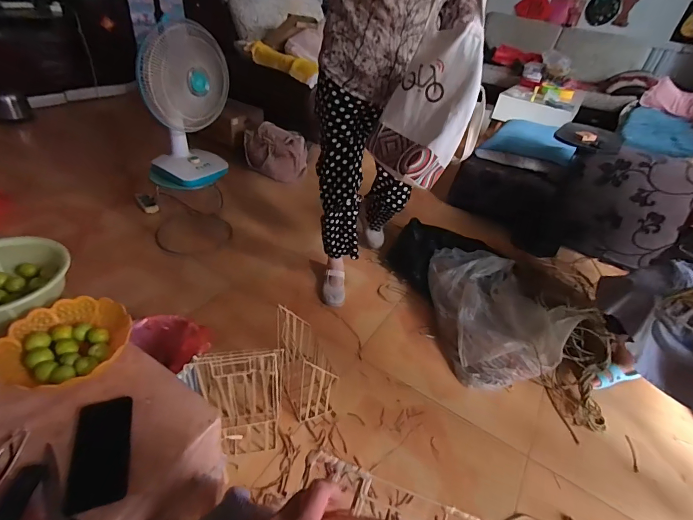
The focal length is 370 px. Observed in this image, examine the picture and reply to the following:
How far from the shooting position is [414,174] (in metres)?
0.890

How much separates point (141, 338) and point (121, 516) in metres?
0.580

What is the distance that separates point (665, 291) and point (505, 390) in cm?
54.5

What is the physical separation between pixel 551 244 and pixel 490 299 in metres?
0.774

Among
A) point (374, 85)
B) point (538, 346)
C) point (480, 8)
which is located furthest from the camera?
point (538, 346)

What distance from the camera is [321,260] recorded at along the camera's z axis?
5.291ft

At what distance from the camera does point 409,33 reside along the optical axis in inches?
38.39

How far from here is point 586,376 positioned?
4.224 ft

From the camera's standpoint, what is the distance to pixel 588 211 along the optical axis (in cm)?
180.9

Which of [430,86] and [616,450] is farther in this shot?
[616,450]

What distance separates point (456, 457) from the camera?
1.041 meters

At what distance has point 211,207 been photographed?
182.2cm

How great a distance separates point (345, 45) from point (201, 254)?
3.498 feet

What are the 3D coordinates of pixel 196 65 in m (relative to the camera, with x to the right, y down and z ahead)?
(-0.501, -0.650, 1.231)

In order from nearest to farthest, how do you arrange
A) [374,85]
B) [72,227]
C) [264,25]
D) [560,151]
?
[374,85] < [72,227] < [560,151] < [264,25]

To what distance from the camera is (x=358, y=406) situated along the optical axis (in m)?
1.130

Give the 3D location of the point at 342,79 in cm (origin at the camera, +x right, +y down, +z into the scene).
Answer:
(-1.2, -51.2, 105.0)

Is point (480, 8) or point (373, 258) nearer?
point (480, 8)

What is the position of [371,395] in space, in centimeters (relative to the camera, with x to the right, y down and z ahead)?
(8.0, 42.7, 116.8)

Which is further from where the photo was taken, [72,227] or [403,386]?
[72,227]

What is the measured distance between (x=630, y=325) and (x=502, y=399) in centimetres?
44.4

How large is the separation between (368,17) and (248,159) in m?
1.329

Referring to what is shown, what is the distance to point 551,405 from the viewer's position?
1216 mm
